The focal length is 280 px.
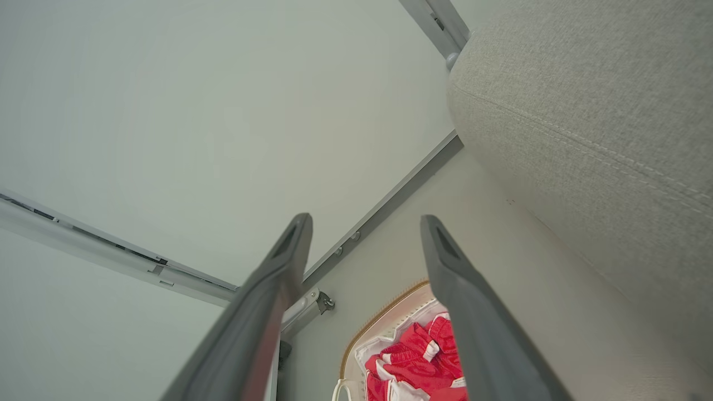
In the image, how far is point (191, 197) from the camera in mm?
742

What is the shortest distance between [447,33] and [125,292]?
39.40 inches

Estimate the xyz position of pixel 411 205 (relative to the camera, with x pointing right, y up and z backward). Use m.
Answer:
(0.170, -0.020, -0.836)

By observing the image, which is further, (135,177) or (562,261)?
(135,177)

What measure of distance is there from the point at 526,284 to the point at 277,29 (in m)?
0.694

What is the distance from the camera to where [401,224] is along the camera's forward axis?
82.6cm

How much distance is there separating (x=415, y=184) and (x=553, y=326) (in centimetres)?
52.9

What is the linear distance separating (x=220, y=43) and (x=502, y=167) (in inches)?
23.15

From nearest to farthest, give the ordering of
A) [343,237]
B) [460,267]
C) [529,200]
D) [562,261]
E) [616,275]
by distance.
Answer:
1. [460,267]
2. [616,275]
3. [529,200]
4. [562,261]
5. [343,237]

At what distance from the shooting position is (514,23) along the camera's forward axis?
0.304 m

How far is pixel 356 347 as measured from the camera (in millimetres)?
526

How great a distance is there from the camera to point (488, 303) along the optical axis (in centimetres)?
6.8

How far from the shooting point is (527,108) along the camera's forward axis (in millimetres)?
257

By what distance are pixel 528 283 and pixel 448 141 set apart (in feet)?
1.389

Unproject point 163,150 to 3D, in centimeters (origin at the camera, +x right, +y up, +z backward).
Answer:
(-46.7, 12.0, -65.5)

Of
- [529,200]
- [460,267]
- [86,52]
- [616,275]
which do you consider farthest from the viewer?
[86,52]

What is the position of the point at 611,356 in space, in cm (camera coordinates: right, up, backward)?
(34.5, -21.1, -35.0)

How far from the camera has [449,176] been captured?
0.771 meters

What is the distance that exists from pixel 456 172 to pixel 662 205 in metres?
0.611

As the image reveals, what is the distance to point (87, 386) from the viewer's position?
50.0cm

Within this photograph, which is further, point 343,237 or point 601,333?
point 343,237

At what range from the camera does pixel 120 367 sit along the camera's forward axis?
1.838 ft

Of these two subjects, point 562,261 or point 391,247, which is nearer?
point 562,261
